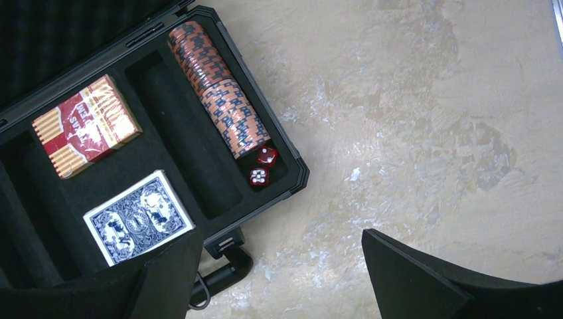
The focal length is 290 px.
From where the picture was taken, the spot at (230, 297) is about 33 centimeters away.
The spot at (228, 254) sits 29 centimeters from the camera.
Judging by eye, the spot at (281, 34) is 33 centimeters from the camera.
The estimated depth of the spot at (294, 131) from the camera is 33 centimeters.
The spot at (168, 26) has a depth from the camera of 28 centimeters.
From the spot at (230, 297) to the spot at (60, 119) it is 26 centimeters.
Relative to the camera, the spot at (60, 119) sits at a depth of 28 centimeters.
The distance between the camera and the spot at (214, 278) comes out to 30 centimeters.
